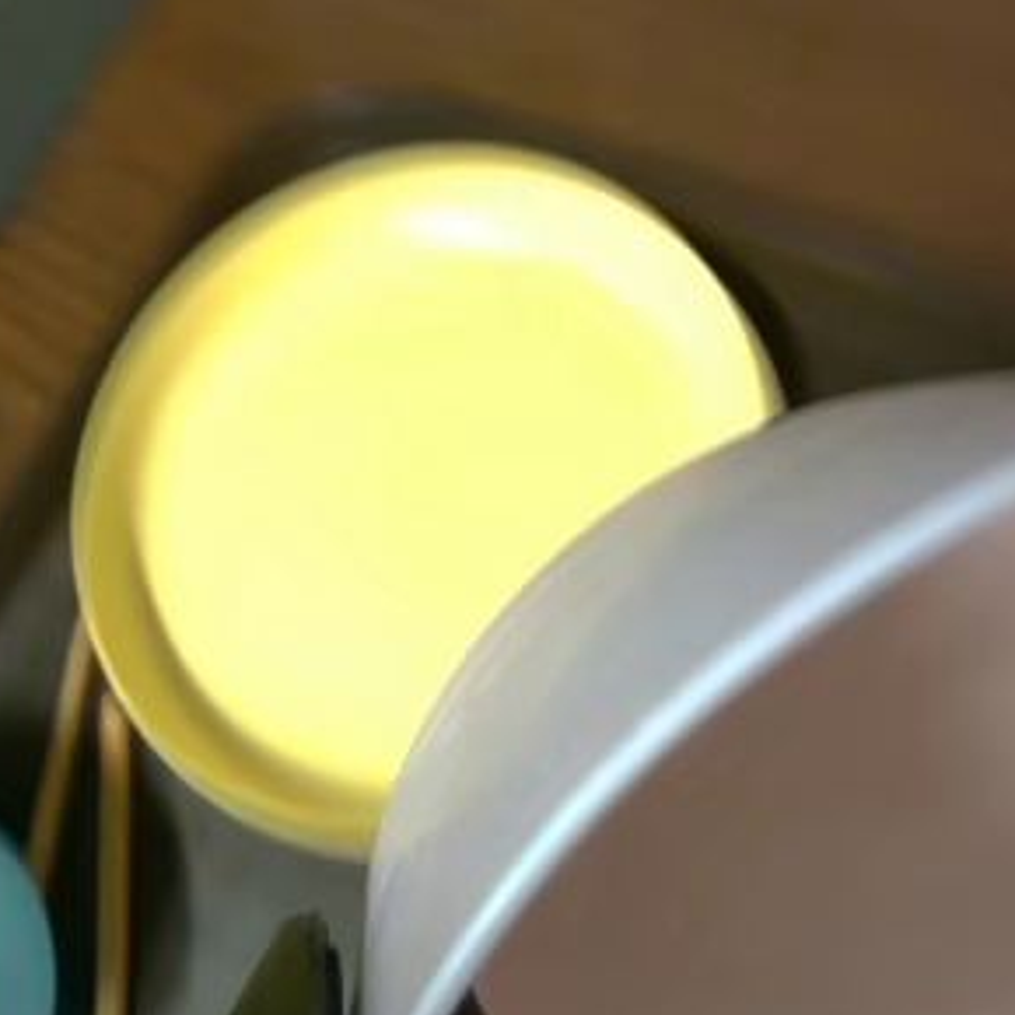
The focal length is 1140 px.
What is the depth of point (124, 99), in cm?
39.2
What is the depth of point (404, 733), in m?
0.29
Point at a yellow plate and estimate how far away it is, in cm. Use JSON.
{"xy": [442, 351], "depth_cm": 31.7}
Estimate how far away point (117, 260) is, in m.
0.37
